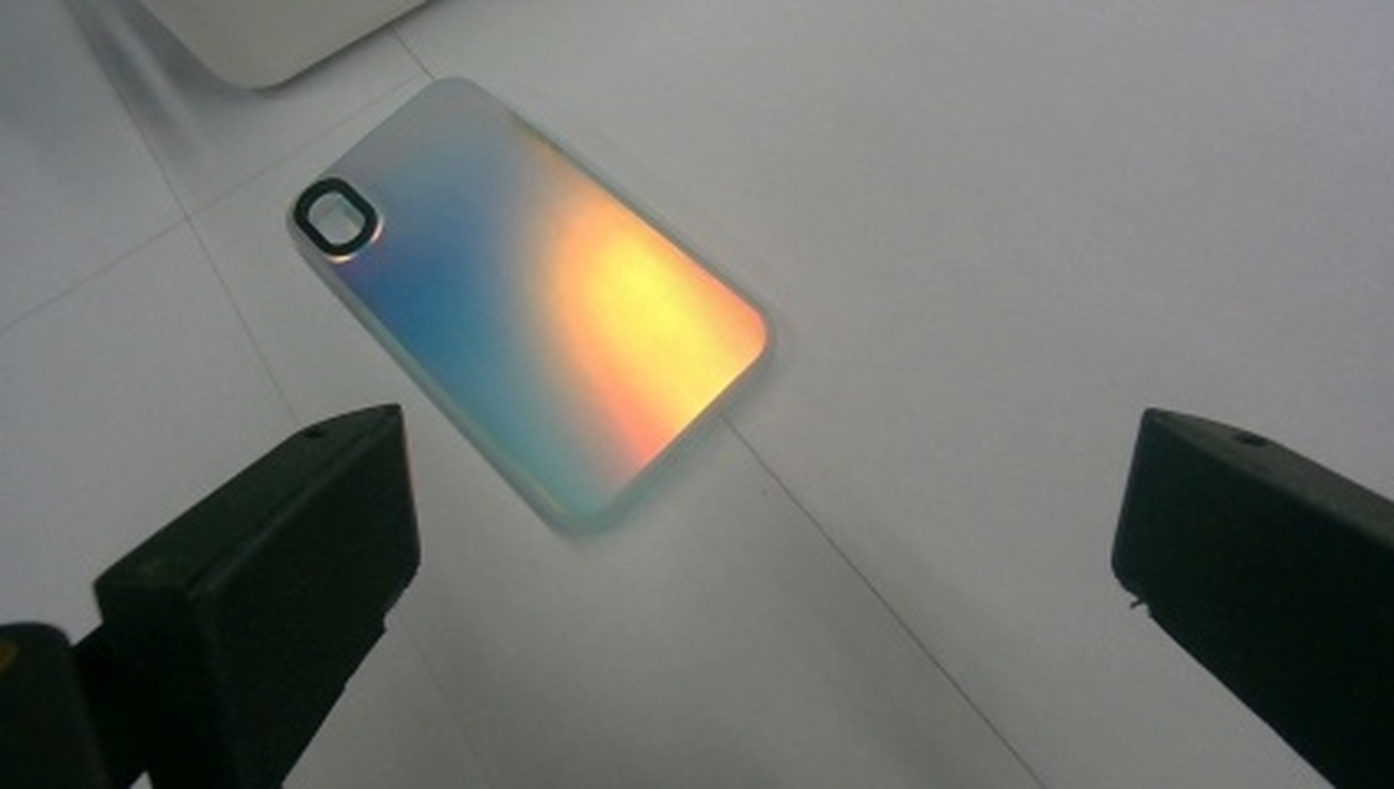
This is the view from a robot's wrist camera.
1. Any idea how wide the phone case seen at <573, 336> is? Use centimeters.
About 7.6 cm.
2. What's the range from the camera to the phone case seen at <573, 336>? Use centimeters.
It's roughly 19.4 cm from the lens.
